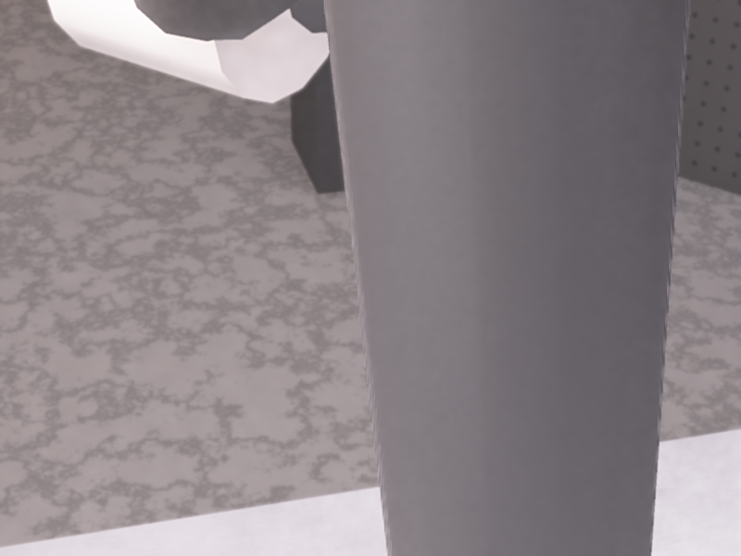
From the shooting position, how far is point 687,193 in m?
2.819

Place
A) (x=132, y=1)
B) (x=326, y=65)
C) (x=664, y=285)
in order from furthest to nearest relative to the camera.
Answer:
(x=326, y=65) → (x=132, y=1) → (x=664, y=285)

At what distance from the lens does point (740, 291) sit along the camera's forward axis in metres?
2.475

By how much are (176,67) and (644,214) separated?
0.272 m

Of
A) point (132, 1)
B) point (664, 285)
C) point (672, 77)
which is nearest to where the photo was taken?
point (672, 77)

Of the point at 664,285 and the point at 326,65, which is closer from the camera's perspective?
the point at 664,285

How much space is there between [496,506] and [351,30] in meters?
0.090

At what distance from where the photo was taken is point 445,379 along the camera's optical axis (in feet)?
0.719

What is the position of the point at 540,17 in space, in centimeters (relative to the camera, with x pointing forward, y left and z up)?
(17.5, -2.2, 3.4)

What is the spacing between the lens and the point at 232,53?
429 mm

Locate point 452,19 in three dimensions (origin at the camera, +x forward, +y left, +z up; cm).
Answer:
(17.6, -1.1, 3.4)

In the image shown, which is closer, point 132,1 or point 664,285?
point 664,285

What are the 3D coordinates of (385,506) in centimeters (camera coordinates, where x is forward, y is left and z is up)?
(26.3, -0.3, -4.5)

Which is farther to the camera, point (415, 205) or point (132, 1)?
point (132, 1)

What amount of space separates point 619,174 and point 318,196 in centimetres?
260.1

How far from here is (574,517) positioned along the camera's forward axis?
0.237m

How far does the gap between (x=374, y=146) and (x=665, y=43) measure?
4.5cm

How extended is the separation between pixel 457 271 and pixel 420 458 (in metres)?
0.046

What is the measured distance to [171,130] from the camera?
3068 mm

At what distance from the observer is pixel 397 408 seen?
23.3 cm

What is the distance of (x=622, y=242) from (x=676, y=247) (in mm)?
2477

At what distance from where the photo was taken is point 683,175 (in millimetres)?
2877

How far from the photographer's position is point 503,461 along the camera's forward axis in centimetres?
22.6
